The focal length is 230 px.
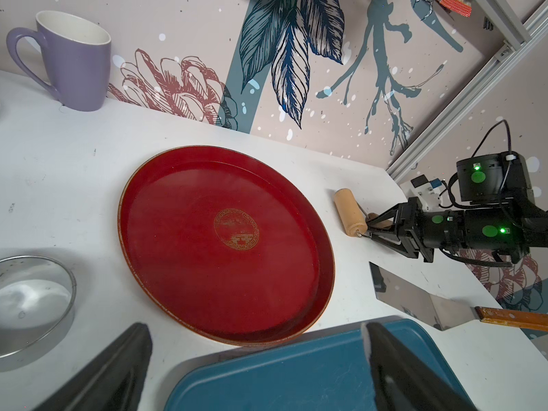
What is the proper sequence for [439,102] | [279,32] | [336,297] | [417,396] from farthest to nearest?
[439,102] → [279,32] → [336,297] → [417,396]

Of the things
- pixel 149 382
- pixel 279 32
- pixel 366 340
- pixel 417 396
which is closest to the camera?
pixel 417 396

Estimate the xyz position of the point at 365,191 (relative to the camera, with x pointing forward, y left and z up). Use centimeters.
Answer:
(63.7, -24.3, 3.6)

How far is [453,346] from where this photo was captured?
0.40m

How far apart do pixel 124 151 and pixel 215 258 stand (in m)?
0.21

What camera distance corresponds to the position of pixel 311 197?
19.54 inches

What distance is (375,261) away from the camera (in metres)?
0.45

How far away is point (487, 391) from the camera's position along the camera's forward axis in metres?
0.37

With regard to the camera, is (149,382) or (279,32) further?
(279,32)

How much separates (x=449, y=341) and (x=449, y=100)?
66.5 cm

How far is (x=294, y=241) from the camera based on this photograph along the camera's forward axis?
0.38 metres

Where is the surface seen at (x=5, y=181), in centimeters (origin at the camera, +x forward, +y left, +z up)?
(22.8, 28.9, 2.4)

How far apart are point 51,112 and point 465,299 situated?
817mm

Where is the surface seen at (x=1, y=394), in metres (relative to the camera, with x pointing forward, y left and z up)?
(0.146, 0.184, -0.120)

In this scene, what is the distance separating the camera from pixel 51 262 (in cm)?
17.6

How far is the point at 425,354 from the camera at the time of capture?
35.5 centimetres

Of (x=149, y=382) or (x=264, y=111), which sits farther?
(x=264, y=111)

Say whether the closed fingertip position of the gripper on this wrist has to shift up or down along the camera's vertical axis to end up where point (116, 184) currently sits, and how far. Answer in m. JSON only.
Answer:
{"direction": "up", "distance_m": 0.075}

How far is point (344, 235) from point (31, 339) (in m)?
0.44

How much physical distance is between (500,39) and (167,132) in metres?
0.85

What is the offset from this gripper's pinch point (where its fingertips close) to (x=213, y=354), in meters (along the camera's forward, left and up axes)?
(0.127, 0.053, -0.087)

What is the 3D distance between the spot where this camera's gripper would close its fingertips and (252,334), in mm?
174

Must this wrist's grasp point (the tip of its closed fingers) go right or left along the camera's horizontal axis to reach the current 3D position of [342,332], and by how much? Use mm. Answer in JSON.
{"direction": "right", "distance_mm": 92}

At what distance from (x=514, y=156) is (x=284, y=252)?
0.33m

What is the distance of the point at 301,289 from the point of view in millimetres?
321

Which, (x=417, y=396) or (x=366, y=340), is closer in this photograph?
(x=417, y=396)

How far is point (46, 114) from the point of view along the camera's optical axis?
0.31m
